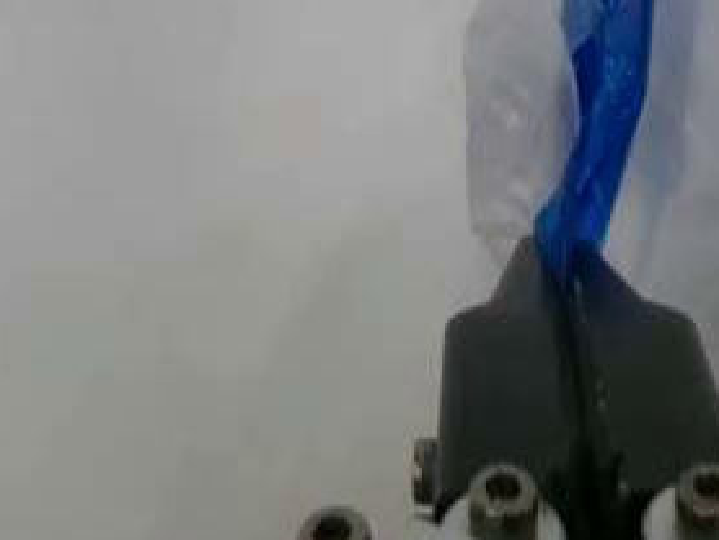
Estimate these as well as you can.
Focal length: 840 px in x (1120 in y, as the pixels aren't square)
1. How far is the point at column 34, row 409 from me, looking through this camera?
Approximately 483 millimeters.
2. Tell me the distance between the camera and the point at column 45, row 228.
Approximately 462 millimeters.
3. From the camera, how far is the point at column 412, row 184?
Approximately 455 millimeters.
